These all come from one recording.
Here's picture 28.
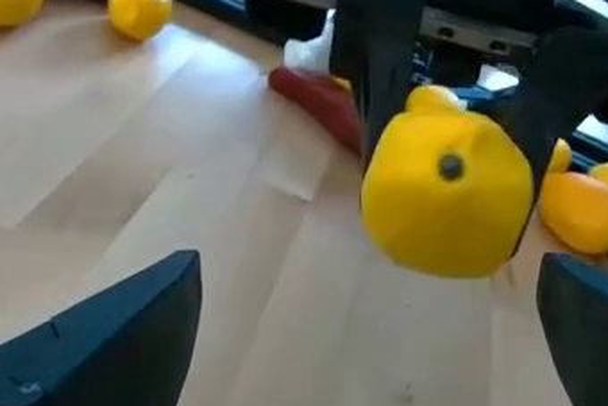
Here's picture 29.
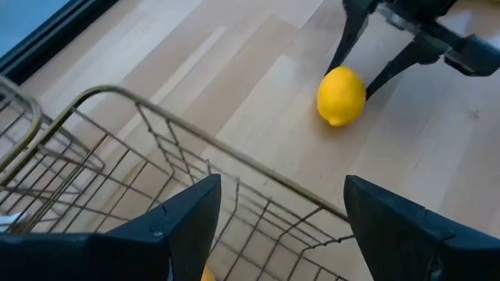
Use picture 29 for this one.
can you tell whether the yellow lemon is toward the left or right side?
Right

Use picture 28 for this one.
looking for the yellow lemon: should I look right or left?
Right

